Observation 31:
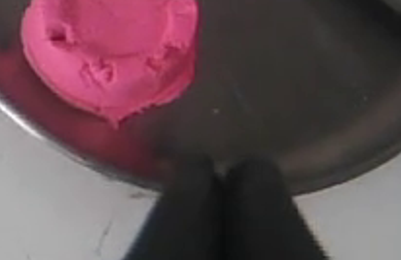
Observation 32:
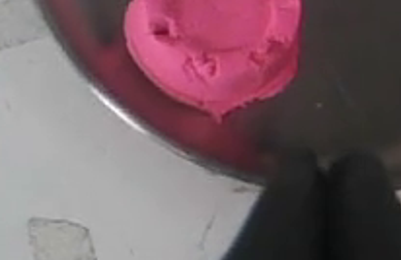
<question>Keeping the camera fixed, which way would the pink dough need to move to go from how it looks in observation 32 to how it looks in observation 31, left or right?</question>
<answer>left</answer>
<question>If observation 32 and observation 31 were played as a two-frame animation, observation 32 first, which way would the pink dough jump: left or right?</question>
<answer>left</answer>
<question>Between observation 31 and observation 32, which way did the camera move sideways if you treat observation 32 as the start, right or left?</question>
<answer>right</answer>
